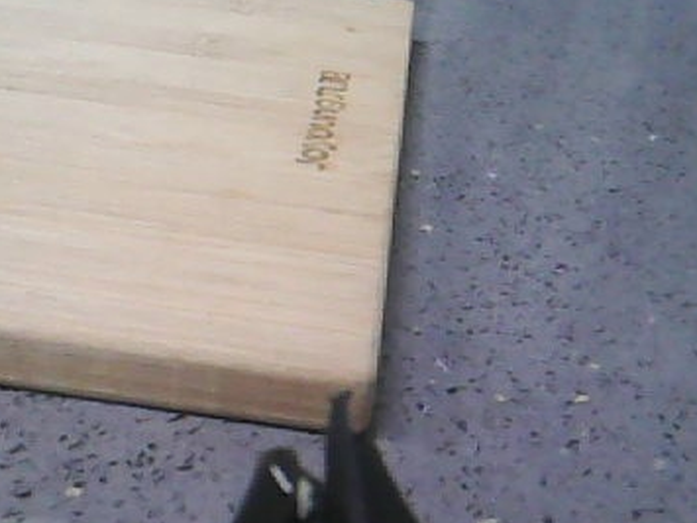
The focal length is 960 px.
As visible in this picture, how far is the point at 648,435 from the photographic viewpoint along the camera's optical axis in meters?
0.217

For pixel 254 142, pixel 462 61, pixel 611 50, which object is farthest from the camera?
pixel 611 50

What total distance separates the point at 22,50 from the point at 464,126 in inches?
5.99

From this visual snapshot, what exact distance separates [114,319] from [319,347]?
44 millimetres

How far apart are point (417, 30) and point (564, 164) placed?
4.87 inches

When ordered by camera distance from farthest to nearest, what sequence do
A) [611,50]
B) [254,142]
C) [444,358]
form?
[611,50]
[254,142]
[444,358]

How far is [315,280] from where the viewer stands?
0.737 ft

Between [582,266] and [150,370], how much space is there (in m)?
0.130

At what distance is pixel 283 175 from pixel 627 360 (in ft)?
0.330

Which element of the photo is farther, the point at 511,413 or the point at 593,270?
the point at 593,270

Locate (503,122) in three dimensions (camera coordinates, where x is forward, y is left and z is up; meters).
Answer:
(0.348, -0.055, 0.049)

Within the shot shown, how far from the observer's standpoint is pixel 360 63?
13.21 inches

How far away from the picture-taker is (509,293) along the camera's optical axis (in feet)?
0.843

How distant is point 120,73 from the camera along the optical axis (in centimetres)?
30.8

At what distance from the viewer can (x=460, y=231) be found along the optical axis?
0.922ft

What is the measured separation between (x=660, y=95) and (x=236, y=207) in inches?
8.31

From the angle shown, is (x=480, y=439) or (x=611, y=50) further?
(x=611, y=50)

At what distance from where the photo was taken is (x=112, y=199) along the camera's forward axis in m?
0.243

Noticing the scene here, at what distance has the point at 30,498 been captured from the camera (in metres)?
0.181

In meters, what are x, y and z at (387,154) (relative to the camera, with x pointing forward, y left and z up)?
(0.280, -0.011, 0.031)

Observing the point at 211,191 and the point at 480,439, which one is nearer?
the point at 480,439

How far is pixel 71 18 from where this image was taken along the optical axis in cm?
34.2

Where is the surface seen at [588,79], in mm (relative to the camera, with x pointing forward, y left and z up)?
(392, -95, 73)
